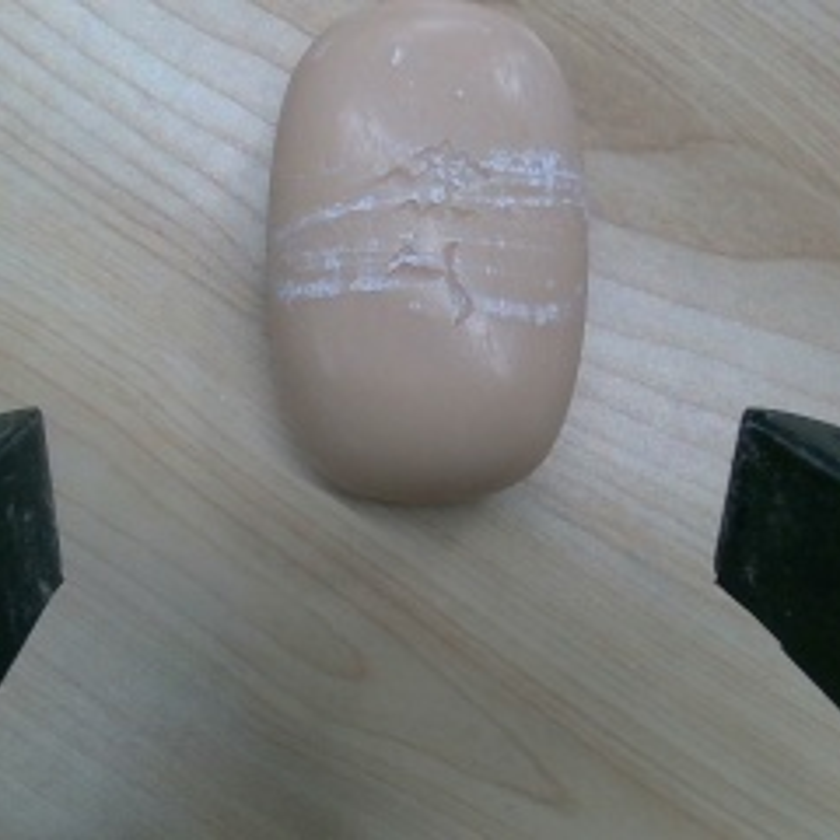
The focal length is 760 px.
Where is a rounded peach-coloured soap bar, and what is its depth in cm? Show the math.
Position in the image: (425, 183)
Edges: (271, 252), (586, 252)
Size in pixels = 586 - 271 = 315 px
Real size ~ 5.5 cm
Depth = focal length * real size / size in pixels = 760 * 5.5 / 315 = 13.3 cm
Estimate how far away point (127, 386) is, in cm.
15.4
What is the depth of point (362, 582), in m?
0.154
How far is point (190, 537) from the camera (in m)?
0.154
